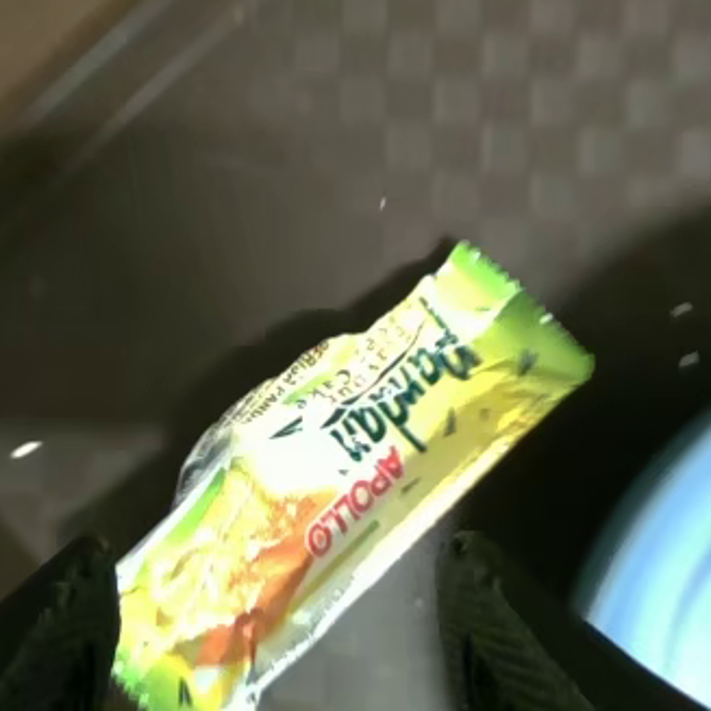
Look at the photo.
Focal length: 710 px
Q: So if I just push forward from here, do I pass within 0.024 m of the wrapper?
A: No.
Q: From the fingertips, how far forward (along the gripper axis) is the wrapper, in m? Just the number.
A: 0.068
